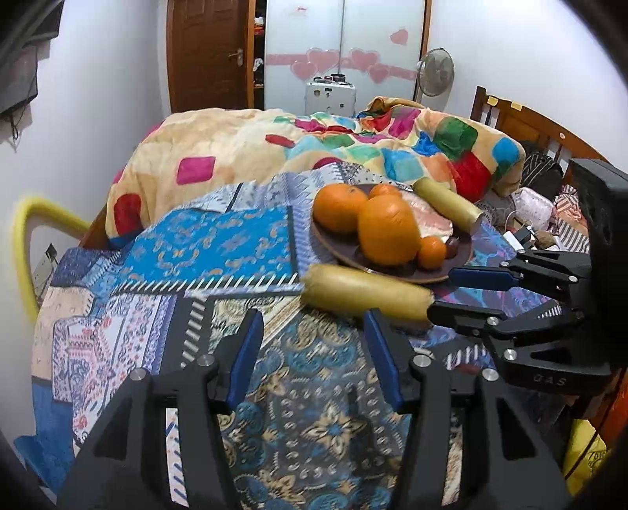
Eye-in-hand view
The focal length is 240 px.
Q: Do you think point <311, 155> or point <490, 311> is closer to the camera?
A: Point <490, 311>.
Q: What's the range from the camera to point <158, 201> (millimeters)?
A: Around 471mm.
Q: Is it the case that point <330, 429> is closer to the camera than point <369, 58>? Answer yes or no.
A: Yes.
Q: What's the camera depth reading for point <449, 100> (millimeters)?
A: Around 1448mm.
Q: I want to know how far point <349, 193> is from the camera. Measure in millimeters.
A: Around 243mm.
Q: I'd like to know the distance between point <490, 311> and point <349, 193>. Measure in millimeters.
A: Around 175mm.
